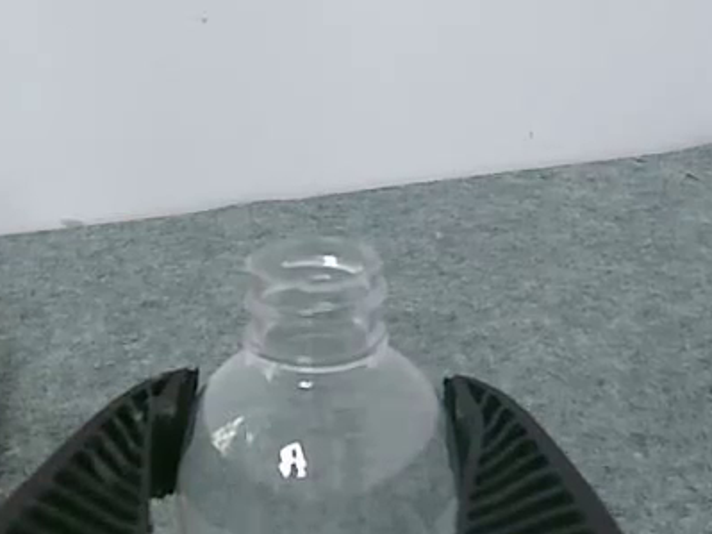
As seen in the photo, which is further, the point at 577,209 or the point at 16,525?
the point at 577,209

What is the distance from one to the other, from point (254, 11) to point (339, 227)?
14.3 cm

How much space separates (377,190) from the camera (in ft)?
1.820

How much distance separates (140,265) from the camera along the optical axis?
1.578 feet

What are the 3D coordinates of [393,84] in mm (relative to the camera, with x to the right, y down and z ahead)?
(25, -119, 521)

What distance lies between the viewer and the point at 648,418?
0.378m

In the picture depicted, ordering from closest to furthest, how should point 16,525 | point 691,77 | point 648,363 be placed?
point 16,525 < point 648,363 < point 691,77

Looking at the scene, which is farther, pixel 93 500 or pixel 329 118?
pixel 329 118

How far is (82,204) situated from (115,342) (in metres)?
0.127

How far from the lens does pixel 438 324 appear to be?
43.4cm

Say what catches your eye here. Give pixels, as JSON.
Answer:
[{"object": "clear bottle", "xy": [314, 486]}]

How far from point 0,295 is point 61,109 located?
11.5 centimetres

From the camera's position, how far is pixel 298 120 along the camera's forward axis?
0.517 m

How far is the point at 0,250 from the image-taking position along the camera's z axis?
0.494m

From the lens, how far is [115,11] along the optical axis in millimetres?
454

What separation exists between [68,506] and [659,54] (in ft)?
1.821

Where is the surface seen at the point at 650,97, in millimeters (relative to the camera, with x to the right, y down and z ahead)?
(211, -122, 577)

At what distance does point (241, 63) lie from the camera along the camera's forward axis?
19.22 inches
